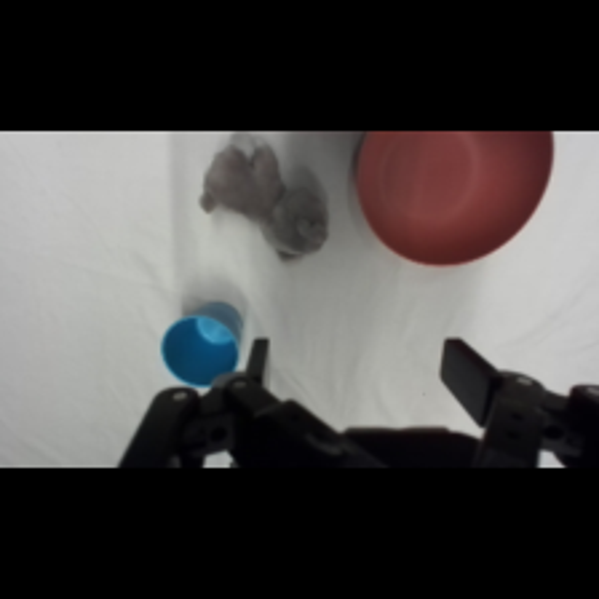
Input: What is the distance between the spot at [386, 159] and the spot at [407, 207], measured point to point?
Options: 0.06 m | 0.11 m
Output: 0.06 m
Input: How far from the spot at [185, 193] is the spot at [14, 201]?
Options: 0.31 m | 0.77 m | 0.49 m | 0.20 m
Output: 0.20 m
Input: Distance of the spot at [185, 193] from camera < 0.9 m?
Options: Yes | No
Output: Yes
